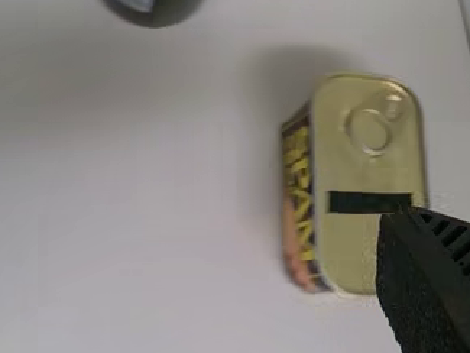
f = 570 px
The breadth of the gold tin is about 63mm.
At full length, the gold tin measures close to 98mm.
